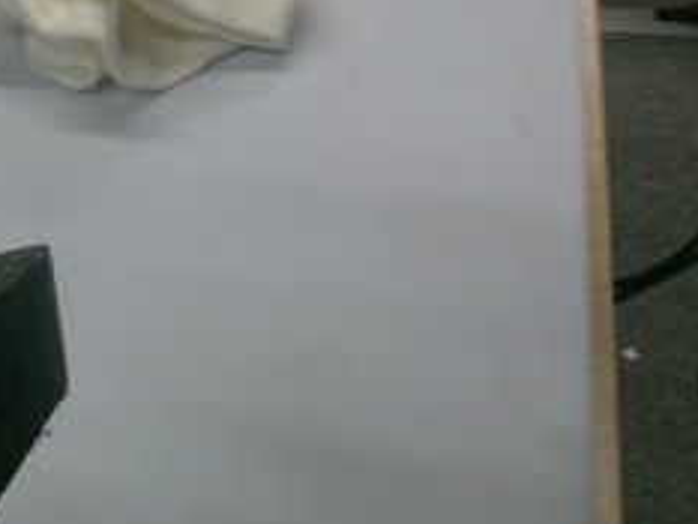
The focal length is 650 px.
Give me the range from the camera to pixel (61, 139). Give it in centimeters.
17.8 centimeters
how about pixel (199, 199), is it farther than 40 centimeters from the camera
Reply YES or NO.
NO
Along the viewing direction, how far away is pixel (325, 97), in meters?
0.176 meters
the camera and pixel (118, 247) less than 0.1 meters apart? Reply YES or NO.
NO
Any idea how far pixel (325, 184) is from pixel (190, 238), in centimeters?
3.5 centimeters
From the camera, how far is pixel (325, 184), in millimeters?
158 millimeters
